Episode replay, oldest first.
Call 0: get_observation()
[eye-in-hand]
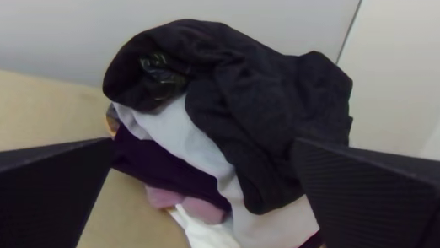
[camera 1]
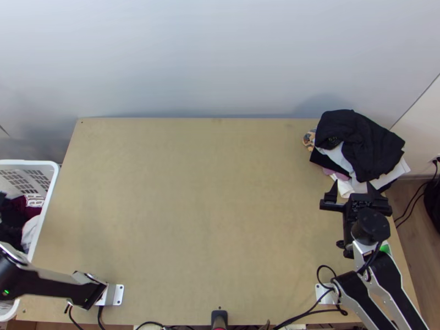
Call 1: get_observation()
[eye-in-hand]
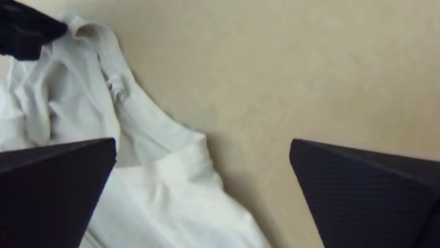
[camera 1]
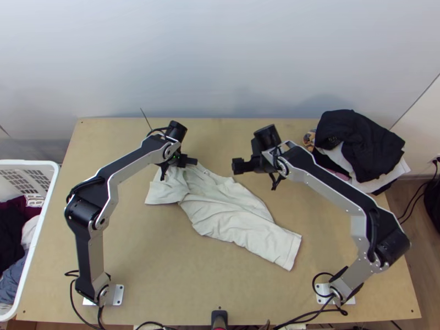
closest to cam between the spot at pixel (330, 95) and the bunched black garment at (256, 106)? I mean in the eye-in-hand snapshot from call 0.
The bunched black garment at (256, 106)
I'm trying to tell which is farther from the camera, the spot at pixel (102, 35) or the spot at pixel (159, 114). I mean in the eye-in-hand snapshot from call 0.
The spot at pixel (102, 35)
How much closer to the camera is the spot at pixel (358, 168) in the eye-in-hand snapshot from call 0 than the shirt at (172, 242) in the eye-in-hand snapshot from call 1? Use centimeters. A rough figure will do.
15 centimeters
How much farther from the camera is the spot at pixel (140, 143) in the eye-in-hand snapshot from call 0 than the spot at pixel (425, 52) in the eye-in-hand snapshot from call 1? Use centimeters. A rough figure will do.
12 centimeters
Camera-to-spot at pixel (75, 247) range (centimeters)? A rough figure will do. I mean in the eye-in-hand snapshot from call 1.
8 centimeters
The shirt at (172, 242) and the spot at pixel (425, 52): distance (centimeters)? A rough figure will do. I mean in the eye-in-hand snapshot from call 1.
25 centimeters
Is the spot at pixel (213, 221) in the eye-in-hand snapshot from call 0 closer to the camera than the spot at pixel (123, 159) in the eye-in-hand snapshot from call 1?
No
